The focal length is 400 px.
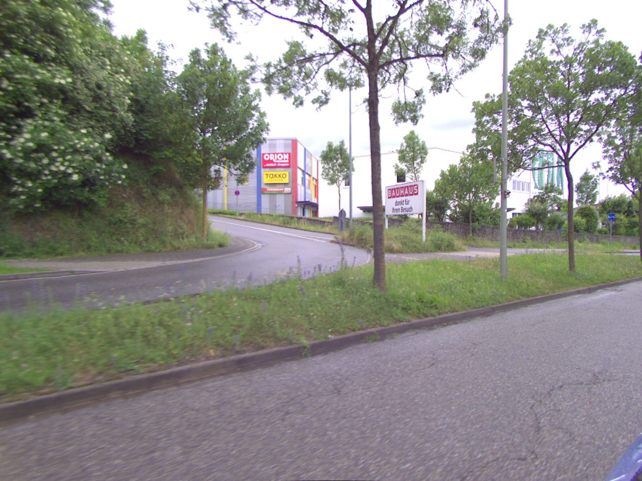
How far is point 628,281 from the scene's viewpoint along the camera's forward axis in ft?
47.6

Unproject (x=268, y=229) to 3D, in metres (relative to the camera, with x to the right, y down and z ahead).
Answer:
(-3.81, -0.75, 29.00)

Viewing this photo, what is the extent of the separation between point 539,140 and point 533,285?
239 inches

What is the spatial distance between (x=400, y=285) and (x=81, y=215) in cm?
1098

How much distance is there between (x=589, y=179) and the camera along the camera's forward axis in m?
45.0

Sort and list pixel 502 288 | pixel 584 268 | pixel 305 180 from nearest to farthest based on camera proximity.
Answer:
pixel 502 288 → pixel 584 268 → pixel 305 180

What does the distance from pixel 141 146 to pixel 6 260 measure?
665 cm

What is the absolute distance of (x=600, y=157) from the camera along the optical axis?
20.6m

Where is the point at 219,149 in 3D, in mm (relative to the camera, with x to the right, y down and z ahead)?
(-3864, -3342, 15263)

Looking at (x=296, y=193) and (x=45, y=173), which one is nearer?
(x=45, y=173)

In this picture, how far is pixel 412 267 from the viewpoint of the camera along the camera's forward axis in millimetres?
10387

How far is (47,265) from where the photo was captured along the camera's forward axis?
10086mm

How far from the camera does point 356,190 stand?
44.1 meters

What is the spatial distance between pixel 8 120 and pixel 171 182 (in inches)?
231

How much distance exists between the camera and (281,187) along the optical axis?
2048 inches

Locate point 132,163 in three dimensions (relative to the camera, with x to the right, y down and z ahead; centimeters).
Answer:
(-723, -284, 1554)

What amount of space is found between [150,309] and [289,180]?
38.1 meters

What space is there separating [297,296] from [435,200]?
2323 centimetres

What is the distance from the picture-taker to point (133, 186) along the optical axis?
49.5ft

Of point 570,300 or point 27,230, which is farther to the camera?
point 27,230

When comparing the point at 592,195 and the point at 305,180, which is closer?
the point at 592,195

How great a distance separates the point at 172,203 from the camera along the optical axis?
16.3 meters

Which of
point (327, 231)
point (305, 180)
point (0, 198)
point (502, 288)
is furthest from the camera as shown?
point (305, 180)
